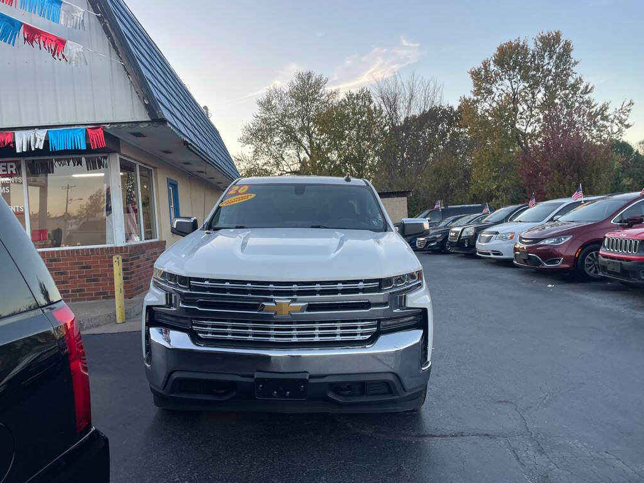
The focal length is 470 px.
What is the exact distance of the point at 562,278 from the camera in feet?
32.2

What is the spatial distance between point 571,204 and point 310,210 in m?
9.97

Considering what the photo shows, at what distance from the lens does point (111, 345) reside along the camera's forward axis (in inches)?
222

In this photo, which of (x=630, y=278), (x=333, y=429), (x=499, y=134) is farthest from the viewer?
(x=499, y=134)

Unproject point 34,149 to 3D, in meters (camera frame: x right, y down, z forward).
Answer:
(-4.60, -1.47, 7.54)

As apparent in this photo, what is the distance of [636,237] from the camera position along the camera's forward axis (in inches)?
271

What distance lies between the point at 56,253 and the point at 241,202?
5.17 metres

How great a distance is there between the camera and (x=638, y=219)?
7.86 meters

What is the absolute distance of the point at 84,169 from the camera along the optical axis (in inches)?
326

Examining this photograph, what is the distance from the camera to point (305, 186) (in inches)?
185

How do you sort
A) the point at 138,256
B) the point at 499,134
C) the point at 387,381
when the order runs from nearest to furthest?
the point at 387,381, the point at 138,256, the point at 499,134

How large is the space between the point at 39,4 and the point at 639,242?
9.28 meters

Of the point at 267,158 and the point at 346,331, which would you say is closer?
the point at 346,331

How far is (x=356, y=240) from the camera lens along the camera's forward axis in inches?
138

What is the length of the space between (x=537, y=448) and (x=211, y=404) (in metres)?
2.08

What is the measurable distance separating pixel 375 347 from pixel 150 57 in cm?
961

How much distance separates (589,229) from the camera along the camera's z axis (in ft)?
29.3

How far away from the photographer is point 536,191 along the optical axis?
24717 mm

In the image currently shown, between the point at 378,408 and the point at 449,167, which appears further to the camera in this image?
the point at 449,167

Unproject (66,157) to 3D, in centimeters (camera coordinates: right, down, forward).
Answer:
(-445, -146, 821)

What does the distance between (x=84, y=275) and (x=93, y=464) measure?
716 cm

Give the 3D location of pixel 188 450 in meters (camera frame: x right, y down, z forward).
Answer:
(-0.87, 1.36, 3.07)
